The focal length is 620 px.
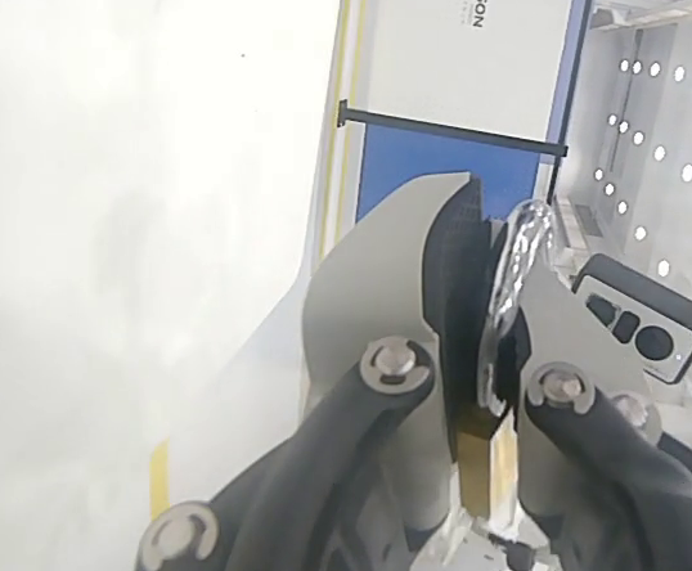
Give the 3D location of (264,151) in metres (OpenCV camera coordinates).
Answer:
(-0.067, -0.112, 0.533)

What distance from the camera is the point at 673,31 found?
245.18 inches

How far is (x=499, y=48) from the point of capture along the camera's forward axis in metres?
2.840

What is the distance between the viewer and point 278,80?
0.521 meters

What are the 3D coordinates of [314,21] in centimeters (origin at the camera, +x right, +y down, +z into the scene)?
(-3.1, -24.4, 57.0)

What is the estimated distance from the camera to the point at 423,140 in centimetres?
314.5

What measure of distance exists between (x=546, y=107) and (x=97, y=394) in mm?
2917

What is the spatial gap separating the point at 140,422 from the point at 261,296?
21.5 centimetres

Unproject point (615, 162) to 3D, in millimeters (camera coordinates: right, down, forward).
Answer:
(3229, -1484, 6938)

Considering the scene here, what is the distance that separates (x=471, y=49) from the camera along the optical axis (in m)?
2.888

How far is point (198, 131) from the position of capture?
0.407 metres

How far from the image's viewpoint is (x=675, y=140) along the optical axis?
5.950 m

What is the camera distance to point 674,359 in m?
0.259

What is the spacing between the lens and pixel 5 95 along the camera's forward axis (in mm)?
249

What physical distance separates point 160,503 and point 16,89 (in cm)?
203.9
